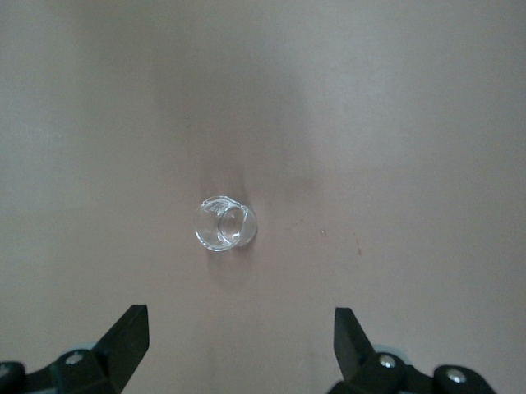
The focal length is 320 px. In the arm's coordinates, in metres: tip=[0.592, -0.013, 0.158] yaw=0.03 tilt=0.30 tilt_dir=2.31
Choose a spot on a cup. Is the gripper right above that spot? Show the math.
Cup: pixel (225, 226)
Spot straight below the gripper: (285, 274)
Offset right in the picture ≈ -0.063 m
Offset up in the picture ≈ 0.050 m
Picture right, in the arm's axes = (cos(yaw), sin(yaw)) = (cos(0.03), sin(0.03)) = (1.000, 0.030)
Picture up, in the arm's axes = (-sin(yaw), cos(yaw)) = (-0.030, 1.000)
Move = offset right × picture right + offset up × picture up = -0.063 × (1.000, 0.030) + 0.050 × (-0.030, 1.000) = (-0.065, 0.048) m
Target = tip + move = (0.592, -0.013) + (-0.065, 0.048) = (0.527, 0.035) m
Length of the move = √((-0.065)² + 0.048²) = 0.081 m
Lined up (within 0.02 m)? 0.081 ≥ 0.02, so no
